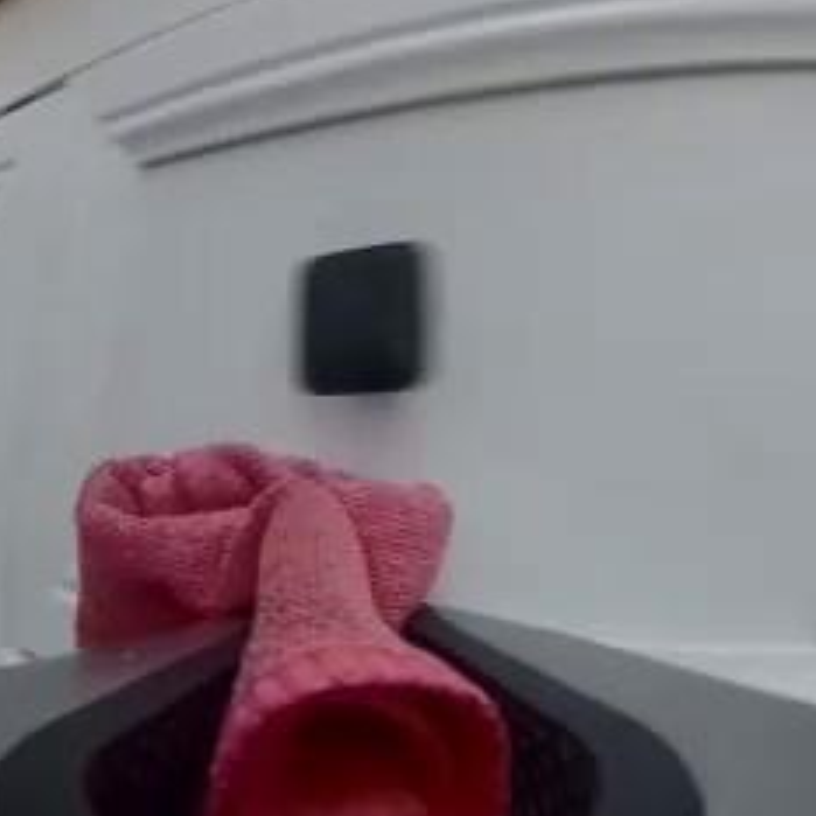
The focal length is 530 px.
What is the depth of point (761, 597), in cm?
9.0
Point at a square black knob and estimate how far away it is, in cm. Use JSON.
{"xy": [362, 316], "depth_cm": 11.7}
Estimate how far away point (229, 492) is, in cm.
11.6
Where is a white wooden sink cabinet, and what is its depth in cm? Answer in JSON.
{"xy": [758, 344], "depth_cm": 9.5}
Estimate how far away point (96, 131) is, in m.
0.180
